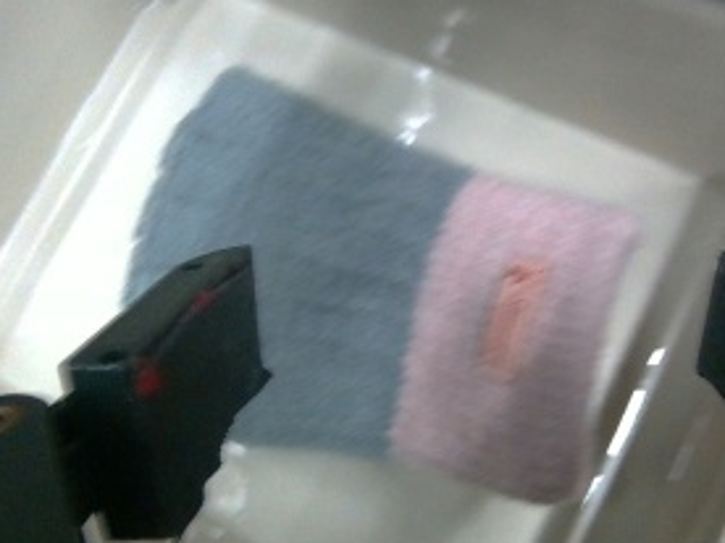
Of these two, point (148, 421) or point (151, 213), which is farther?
point (151, 213)

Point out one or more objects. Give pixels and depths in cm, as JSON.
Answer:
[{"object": "folded grey-and-pink cloth", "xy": [384, 329], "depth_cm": 16.6}]

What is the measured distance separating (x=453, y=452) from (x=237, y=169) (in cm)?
11.2

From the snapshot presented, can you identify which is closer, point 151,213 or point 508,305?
point 508,305

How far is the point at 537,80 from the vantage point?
17.6cm

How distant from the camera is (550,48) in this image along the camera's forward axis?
0.516 feet

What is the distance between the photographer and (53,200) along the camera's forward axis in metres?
0.234

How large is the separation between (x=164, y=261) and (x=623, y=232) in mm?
144

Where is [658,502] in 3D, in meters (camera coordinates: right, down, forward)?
(0.083, 0.065, 0.152)

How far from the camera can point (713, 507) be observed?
12.3cm

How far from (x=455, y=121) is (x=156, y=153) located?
11.5cm

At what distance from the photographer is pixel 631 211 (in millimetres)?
180

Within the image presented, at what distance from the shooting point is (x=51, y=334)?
0.225 meters

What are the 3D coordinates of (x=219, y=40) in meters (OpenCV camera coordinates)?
(-0.055, -0.091, 0.230)

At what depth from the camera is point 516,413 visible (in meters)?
0.144

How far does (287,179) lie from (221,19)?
0.089 metres

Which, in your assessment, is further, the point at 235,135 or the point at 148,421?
the point at 235,135

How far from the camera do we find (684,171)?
176mm
